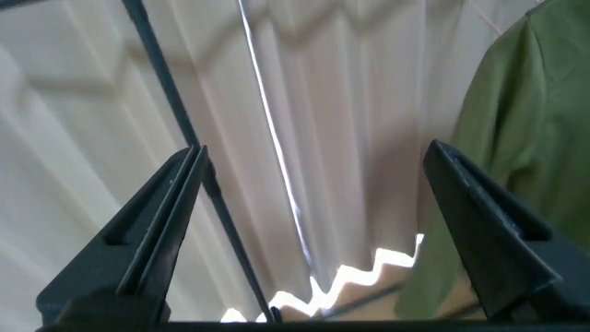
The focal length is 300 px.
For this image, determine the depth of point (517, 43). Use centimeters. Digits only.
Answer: 32.9
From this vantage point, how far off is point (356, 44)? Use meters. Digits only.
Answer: 0.638
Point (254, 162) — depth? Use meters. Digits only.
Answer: 0.725
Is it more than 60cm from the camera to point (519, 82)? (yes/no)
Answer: no
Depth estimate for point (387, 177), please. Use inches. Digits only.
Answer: 35.4
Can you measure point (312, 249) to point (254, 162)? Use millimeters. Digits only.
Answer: 374
